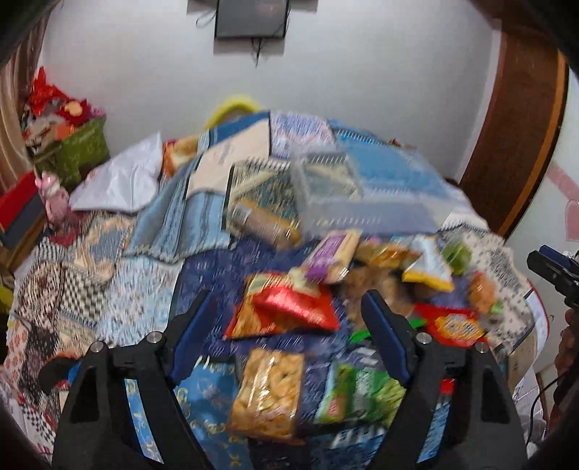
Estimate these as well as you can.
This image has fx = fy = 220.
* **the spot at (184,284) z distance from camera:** 24.1 cm
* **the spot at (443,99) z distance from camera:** 123.7 cm
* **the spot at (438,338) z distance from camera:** 15.4 cm
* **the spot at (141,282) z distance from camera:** 23.8 cm
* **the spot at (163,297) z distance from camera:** 22.5 cm
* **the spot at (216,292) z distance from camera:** 23.3 cm
